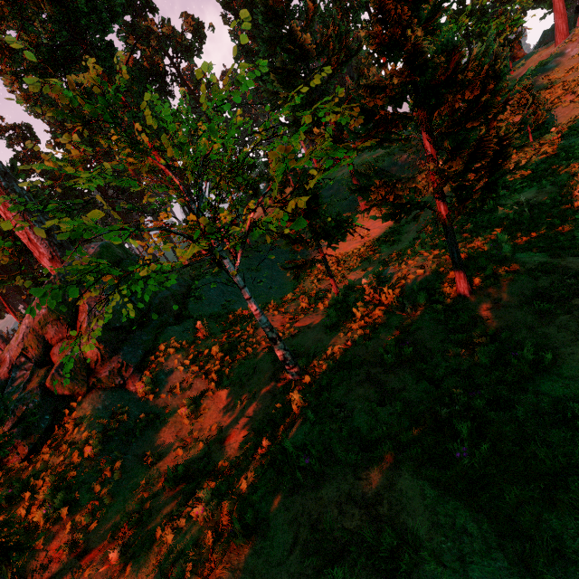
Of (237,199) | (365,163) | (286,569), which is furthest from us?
(365,163)

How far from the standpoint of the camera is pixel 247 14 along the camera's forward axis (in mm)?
3363

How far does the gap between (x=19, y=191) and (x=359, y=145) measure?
53.5ft

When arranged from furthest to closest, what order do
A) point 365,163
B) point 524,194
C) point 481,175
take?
1. point 365,163
2. point 524,194
3. point 481,175

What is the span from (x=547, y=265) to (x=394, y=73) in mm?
5198

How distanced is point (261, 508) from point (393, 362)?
135 inches

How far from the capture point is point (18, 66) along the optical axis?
716 inches

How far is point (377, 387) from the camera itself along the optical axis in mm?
5438

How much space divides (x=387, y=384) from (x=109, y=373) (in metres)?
8.82

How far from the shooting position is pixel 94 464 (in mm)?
7207

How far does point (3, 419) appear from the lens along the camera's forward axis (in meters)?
4.47

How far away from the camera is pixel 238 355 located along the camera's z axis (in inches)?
385

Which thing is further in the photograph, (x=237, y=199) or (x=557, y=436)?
(x=237, y=199)

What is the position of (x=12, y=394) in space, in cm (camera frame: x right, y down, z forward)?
(-848, 322, 885)

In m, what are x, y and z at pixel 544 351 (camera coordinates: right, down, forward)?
(4.21, 1.02, 4.79)

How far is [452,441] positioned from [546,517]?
1136 mm

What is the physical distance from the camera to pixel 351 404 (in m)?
5.23

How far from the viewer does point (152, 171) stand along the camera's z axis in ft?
19.6

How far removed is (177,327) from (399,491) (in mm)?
10352

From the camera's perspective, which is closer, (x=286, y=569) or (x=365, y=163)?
(x=286, y=569)

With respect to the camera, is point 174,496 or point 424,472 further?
point 174,496

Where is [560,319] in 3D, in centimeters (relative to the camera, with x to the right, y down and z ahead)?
(476, 53, 508)

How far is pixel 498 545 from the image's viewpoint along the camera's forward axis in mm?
2936
